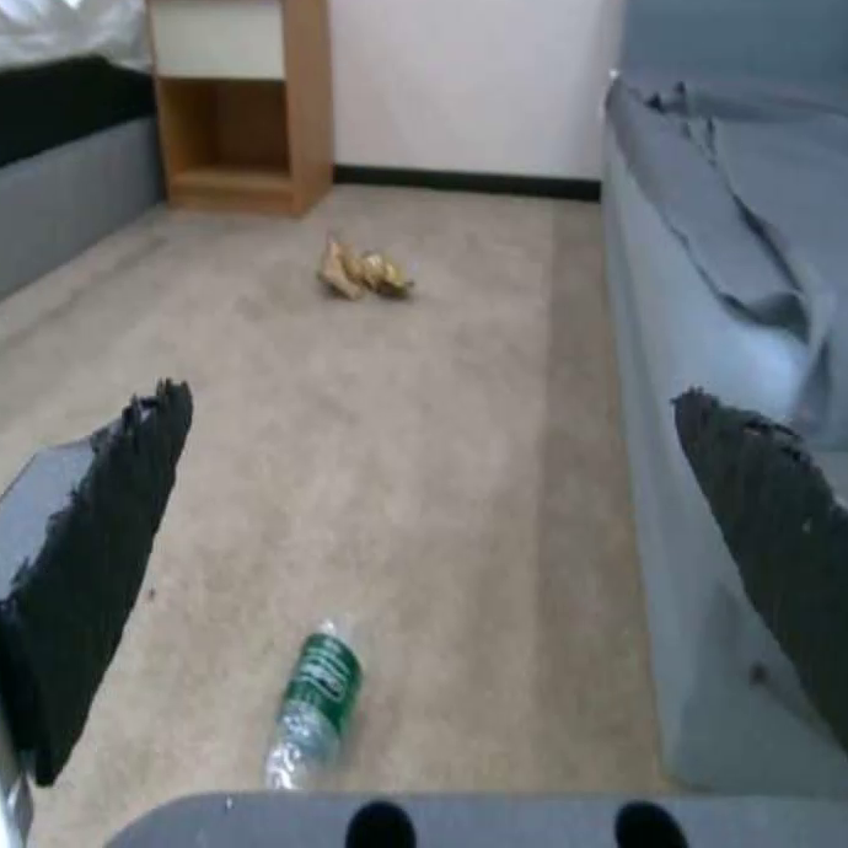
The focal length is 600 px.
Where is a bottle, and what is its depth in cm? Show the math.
Pixel: (320, 698)
Opposite edges: (283, 699), (347, 719)
Apparent size = sqrt((347 - 283)**2 + (719 - 699)**2) = 67 px
True size ~ 5.5 cm
Depth = focal length * true size / apparent size = 600 * 5.5 / 67 = 49.3 cm
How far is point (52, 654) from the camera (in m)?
0.076
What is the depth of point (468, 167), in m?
1.839
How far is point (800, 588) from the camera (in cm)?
9.1
